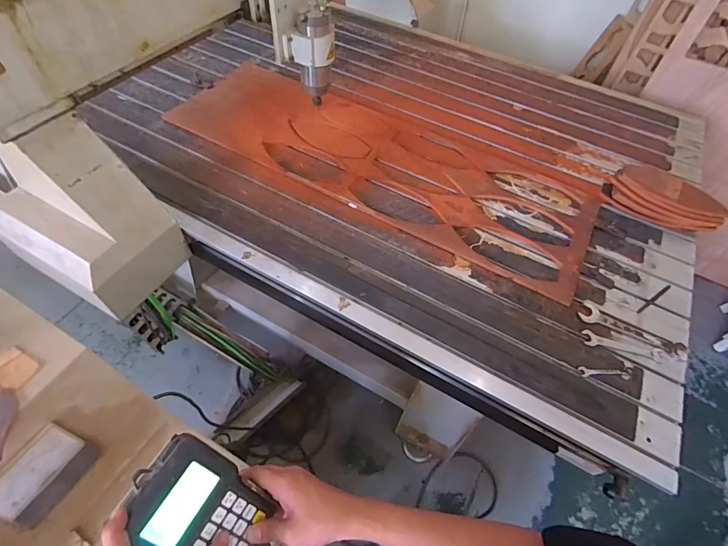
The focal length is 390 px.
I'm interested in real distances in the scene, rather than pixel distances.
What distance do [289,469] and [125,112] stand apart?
1.390 m

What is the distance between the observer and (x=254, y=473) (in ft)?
1.491

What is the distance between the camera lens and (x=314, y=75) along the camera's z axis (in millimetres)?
1266

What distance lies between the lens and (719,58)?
175.9 cm

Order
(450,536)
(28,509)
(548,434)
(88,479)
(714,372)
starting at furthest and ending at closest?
(714,372) > (548,434) > (88,479) > (28,509) > (450,536)

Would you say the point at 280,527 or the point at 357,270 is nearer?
the point at 280,527

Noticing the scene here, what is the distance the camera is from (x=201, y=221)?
1.062 metres

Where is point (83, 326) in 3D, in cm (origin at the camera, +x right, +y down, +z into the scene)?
(-121.5, 23.3, 170.5)

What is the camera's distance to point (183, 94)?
56.75 inches

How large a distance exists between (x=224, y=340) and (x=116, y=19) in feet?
3.224

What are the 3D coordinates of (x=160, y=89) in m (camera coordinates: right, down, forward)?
(-0.744, -0.672, 1.440)

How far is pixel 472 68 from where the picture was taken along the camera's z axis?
1720 millimetres

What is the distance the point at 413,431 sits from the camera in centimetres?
146.7

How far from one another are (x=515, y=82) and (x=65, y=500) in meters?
1.831

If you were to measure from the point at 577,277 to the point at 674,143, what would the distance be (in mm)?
839

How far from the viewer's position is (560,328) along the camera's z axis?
96.3 centimetres

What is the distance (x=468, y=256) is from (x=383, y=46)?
1151 millimetres

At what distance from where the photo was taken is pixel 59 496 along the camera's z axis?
0.495 meters

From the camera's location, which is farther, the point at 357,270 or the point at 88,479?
the point at 357,270

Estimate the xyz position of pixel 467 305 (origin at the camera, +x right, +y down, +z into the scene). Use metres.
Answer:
(0.259, 0.082, 0.988)

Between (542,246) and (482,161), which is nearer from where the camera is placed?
(542,246)

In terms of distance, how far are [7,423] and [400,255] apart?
83.0 centimetres

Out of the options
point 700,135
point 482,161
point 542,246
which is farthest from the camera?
point 700,135
